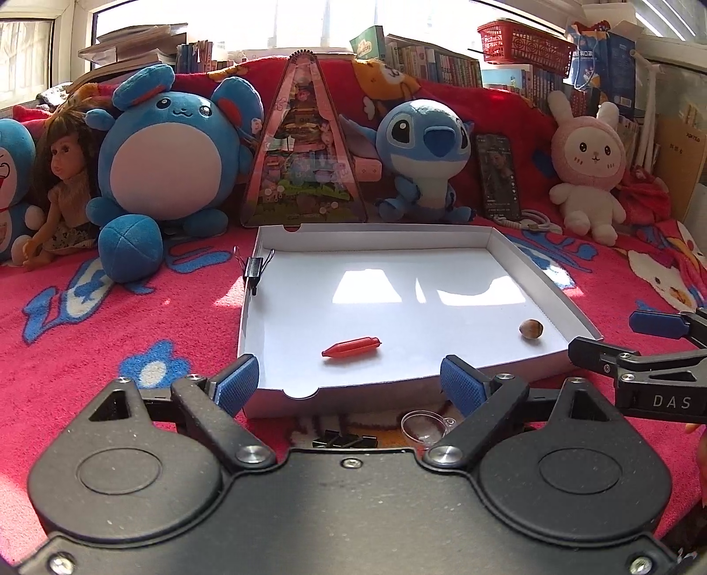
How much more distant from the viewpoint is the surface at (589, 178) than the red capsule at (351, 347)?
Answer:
0.244m.
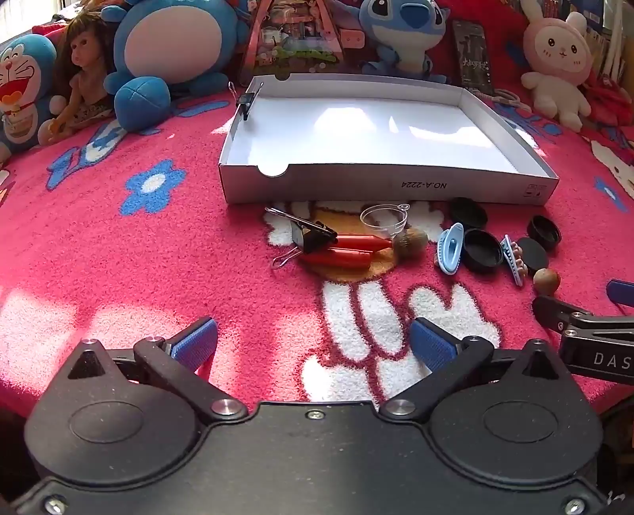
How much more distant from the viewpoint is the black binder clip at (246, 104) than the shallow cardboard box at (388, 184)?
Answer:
0.061m.
